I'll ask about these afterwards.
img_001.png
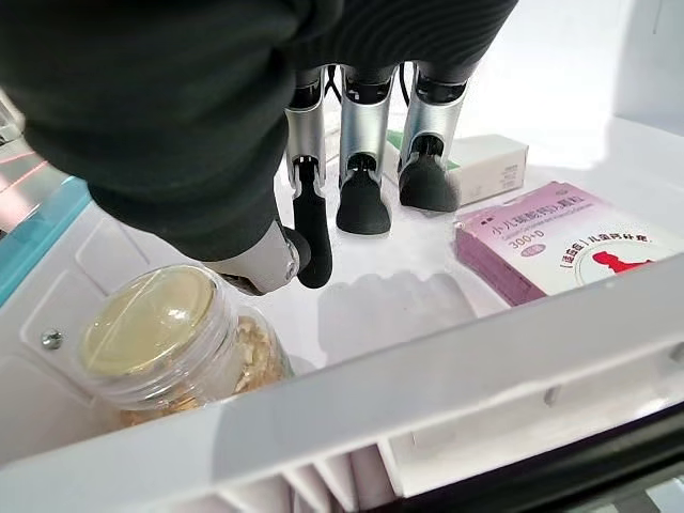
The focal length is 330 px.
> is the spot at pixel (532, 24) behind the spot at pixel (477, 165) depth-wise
yes
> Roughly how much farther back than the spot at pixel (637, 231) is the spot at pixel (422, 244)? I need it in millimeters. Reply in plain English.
The offset in depth of the spot at pixel (422, 244) relative to the spot at pixel (637, 231) is 76 millimeters.
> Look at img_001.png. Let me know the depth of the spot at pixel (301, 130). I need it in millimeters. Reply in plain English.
The camera sees the spot at pixel (301, 130) at a depth of 118 millimeters.
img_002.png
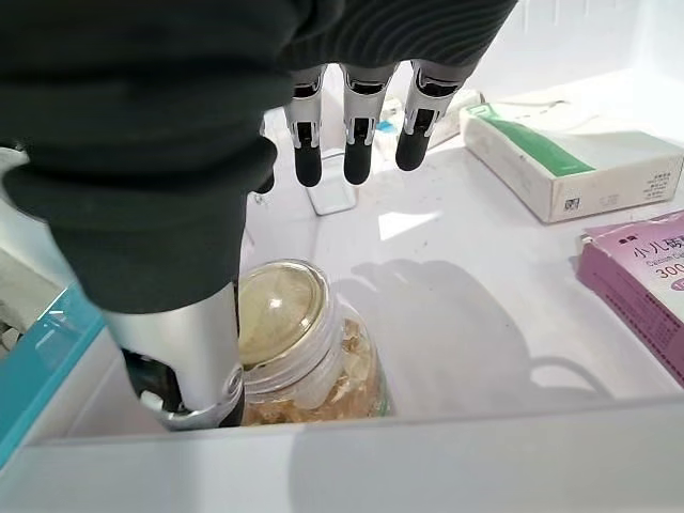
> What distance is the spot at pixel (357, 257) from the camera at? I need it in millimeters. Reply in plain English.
The image puts the spot at pixel (357, 257) at a depth of 272 millimeters.
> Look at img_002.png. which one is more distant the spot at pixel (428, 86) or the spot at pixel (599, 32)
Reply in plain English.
Given the spot at pixel (428, 86) and the spot at pixel (599, 32), the farther one from the lens is the spot at pixel (599, 32).
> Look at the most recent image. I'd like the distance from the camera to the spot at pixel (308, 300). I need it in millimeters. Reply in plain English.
In camera coordinates, the spot at pixel (308, 300) has a depth of 123 millimeters.
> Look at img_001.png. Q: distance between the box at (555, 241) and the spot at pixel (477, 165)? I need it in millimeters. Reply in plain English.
The distance of the box at (555, 241) from the spot at pixel (477, 165) is about 96 millimeters.
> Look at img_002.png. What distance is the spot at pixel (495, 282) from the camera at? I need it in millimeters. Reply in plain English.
The distance from the camera to the spot at pixel (495, 282) is 207 millimeters.
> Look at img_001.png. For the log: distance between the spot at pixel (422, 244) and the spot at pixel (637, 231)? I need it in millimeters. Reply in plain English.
Between the spot at pixel (422, 244) and the spot at pixel (637, 231), the distance is 116 millimeters.
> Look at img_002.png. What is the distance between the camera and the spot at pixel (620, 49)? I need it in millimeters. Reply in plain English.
The estimated depth of the spot at pixel (620, 49) from the camera is 348 millimeters.
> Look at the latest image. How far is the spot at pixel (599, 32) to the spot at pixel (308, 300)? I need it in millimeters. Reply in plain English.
Going straight from the spot at pixel (599, 32) to the spot at pixel (308, 300) covers 446 millimeters.
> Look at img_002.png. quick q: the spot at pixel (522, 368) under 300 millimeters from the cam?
yes
